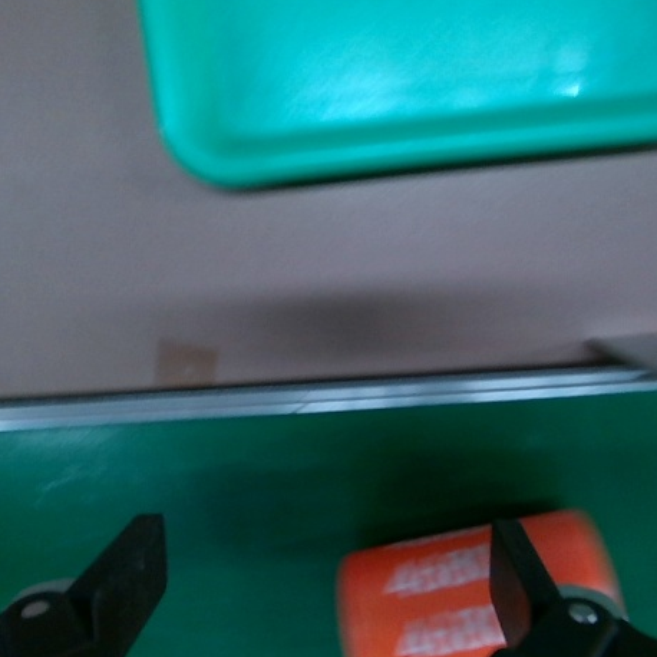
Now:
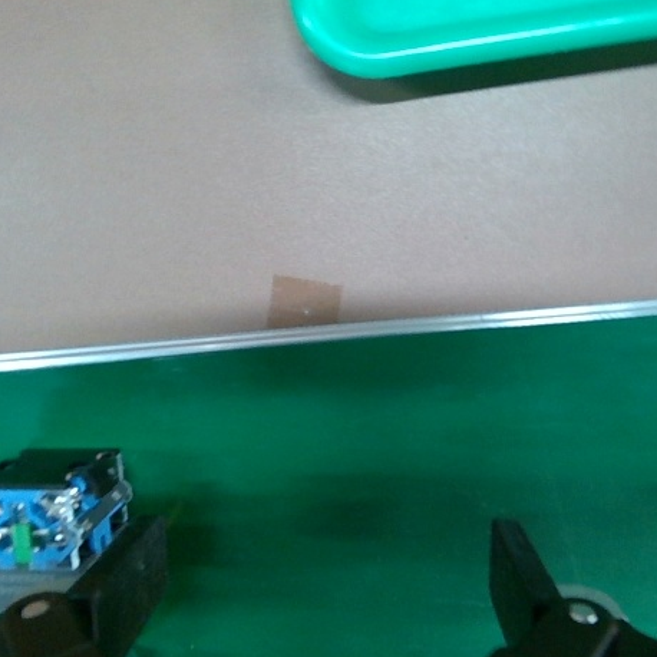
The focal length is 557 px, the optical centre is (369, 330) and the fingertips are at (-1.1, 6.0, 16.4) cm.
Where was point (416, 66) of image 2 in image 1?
[266, 176]
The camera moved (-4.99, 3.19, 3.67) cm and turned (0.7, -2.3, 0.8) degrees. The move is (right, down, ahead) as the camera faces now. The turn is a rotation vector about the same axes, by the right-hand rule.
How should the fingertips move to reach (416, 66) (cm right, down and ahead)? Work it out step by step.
Same point in image 1: (266, 176)
Lens distortion: small
With the camera's turn undone = (266, 176) rotated by (-0.7, 2.3, -0.8) degrees = (287, 186)
Parallax in x = 287 - 416 = -129 px
Pixels from centre = 287 - 369 = -82 px
Depth = (focal length * move right - pixels from centre * move ahead) / parallax = (557 * (-4.99) - (-82) * 3.67) / (-129) = (-2779.43 - (-300.94)) / (-129) = -2478.49 / (-129) = 19.2 cm
Right of the camera = (x - centre x) * depth / focal length = (416 - 369) * 19.2 / 557 = 1.6 cm
Down from the camera = (y - centre y) * depth / focal length = (66 - 330) * 19.2 / 557 = -9.1 cm
From the fingertips = (right, down, depth) - fingertips = (1.6, -9.1, 19.2) - (-1.1, 6.0, 16.4) = (2.7, -15.1, 2.8) cm
Would closing now pinch that exact spot? no
